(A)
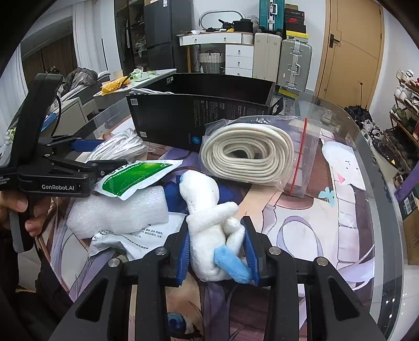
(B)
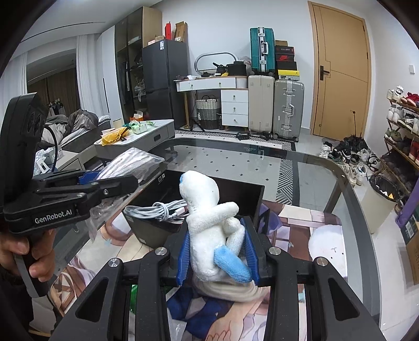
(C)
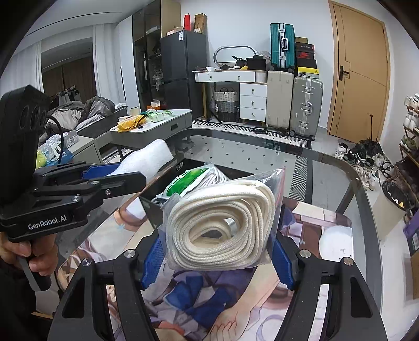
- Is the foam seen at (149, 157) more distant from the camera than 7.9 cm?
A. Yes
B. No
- A
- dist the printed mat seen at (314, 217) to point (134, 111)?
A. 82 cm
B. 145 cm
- B
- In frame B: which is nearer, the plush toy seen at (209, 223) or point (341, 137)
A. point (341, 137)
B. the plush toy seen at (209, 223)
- B
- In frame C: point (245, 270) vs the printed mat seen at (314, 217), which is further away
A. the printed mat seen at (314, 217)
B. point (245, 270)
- A
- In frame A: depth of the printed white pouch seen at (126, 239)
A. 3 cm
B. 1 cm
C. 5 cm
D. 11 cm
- D
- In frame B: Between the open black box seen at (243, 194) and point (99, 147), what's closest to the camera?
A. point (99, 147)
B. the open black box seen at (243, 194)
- B
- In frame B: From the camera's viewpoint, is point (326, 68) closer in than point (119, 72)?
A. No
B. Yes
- B
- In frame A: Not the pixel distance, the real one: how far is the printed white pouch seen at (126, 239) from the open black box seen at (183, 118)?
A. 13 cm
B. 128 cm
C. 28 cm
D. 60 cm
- A
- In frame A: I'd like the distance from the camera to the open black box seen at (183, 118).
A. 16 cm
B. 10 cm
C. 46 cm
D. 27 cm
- A
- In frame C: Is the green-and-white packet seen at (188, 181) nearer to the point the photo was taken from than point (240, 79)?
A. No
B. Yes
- B
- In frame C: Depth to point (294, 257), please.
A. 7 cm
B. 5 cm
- A
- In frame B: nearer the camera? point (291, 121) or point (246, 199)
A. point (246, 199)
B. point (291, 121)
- A
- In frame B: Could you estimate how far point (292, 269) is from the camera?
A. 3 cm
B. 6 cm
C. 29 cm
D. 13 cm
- B
